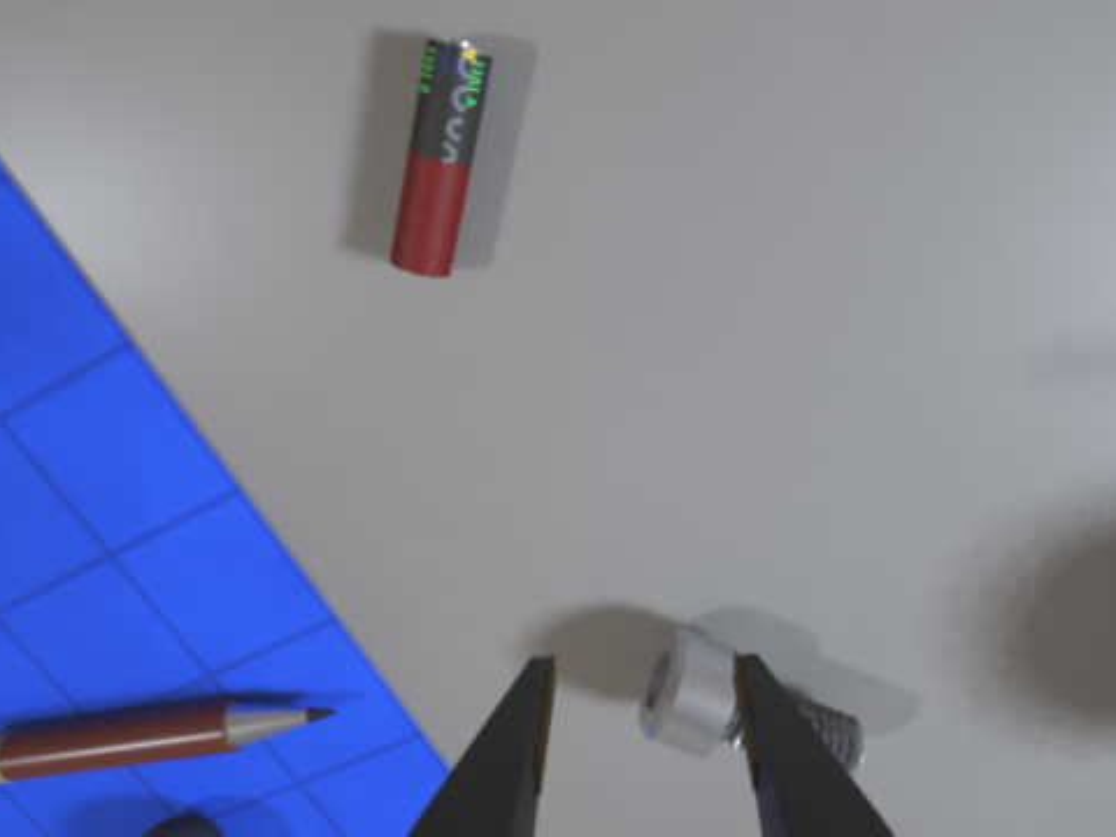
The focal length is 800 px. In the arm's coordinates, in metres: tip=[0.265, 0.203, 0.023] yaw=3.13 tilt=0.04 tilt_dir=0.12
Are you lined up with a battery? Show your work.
Battery: at (440, 156)
Where the gripper would land: (654, 398)
Offset right in the picture ≈ -0.047 m
Offset up in the picture ≈ 0.061 m
Picture right, in the arm's axes = (cos(yaw), sin(yaw)) = (cos(3.13), sin(3.13)) = (-1.000, 0.012)
Picture up, in the arm's axes = (-sin(yaw), cos(yaw)) = (-0.012, -1.000)
Move = offset right × picture right + offset up × picture up = -0.047 × (-1.000, 0.012) + 0.061 × (-0.012, -1.000) = (0.046, -0.062) m
Target = tip + move = (0.265, 0.203) + (0.046, -0.062) = (0.311, 0.141) m
Length of the move = √(0.046² + (-0.062)²) = 0.077 m
Lined up (within 0.02 m)? 0.077 ≥ 0.02, so no
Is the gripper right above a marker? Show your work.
Marker: at (131, 740)
Where the gripper would land: (654, 398)
Offset right in the picture ≈ -0.156 m
Offset up in the picture ≈ -0.100 m
Picture right, in the arm's axes = (cos(yaw), sin(yaw)) = (cos(3.13), sin(3.13)) = (-1.000, 0.012)
Picture up, in the arm's axes = (-sin(yaw), cos(yaw)) = (-0.012, -1.000)
Move = offset right × picture right + offset up × picture up = -0.156 × (-1.000, 0.012) + (-0.100) × (-0.012, -1.000) = (0.157, 0.098) m
Target = tip + move = (0.265, 0.203) + (0.157, 0.098) = (0.422, 0.301) m
Length of the move = √(0.157² + 0.098²) = 0.185 m
Lined up (within 0.02 m)? 0.185 ≥ 0.02, so no
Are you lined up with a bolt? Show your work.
Bolt: at (712, 703)
Where the gripper would land: (654, 398)
Offset right in the picture ≈ 0.014 m
Offset up in the picture ≈ -0.073 m
Picture right, in the arm's axes = (cos(yaw), sin(yaw)) = (cos(3.13), sin(3.13)) = (-1.000, 0.012)
Picture up, in the arm's axes = (-sin(yaw), cos(yaw)) = (-0.012, -1.000)
Move = offset right × picture right + offset up × picture up = 0.014 × (-1.000, 0.012) + (-0.073) × (-0.012, -1.000) = (-0.013, 0.073) m
Target = tip + move = (0.265, 0.203) + (-0.013, 0.073) = (0.252, 0.276) m
Length of the move = √((-0.013)² + 0.073²) = 0.074 m
Lined up (within 0.02 m)? 0.074 ≥ 0.02, so no
